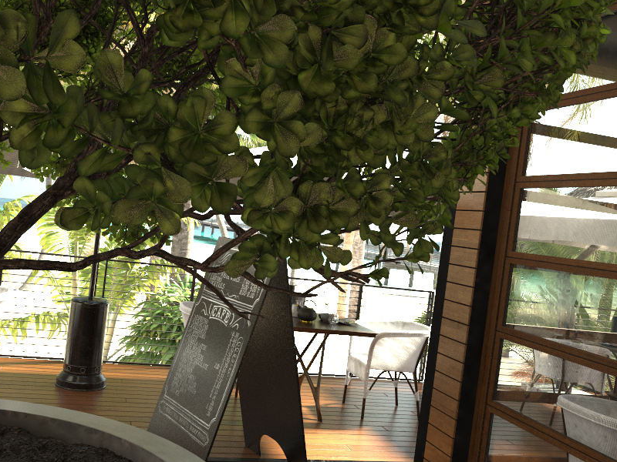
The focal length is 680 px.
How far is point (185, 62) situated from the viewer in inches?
58.0

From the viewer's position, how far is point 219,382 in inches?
147

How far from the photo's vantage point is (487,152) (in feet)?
3.88

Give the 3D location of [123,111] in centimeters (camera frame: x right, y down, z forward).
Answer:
(-11, -7, 42)

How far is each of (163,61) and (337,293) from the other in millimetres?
41414

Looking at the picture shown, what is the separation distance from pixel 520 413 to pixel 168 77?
108 inches

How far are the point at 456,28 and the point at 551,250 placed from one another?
347 centimetres

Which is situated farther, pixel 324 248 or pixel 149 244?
pixel 149 244

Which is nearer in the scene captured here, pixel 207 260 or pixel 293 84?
pixel 293 84

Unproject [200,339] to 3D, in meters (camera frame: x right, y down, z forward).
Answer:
(-0.65, 0.65, 4.06)

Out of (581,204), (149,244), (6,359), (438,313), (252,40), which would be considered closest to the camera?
(252,40)

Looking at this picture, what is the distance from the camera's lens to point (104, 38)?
241 centimetres

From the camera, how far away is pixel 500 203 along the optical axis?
4.26 m

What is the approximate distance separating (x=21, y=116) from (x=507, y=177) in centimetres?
410

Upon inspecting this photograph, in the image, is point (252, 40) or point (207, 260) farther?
point (207, 260)

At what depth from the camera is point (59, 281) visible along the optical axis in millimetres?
12741

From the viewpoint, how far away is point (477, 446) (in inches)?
165

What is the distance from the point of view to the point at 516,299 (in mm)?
4047

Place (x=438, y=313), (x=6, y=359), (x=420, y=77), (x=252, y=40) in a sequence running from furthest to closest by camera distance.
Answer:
(x=6, y=359) → (x=438, y=313) → (x=420, y=77) → (x=252, y=40)

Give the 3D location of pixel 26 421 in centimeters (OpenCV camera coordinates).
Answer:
(-87, 59, 206)

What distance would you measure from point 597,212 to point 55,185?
2933 millimetres

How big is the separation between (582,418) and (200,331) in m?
2.14

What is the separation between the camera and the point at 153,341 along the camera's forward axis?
11.1 metres
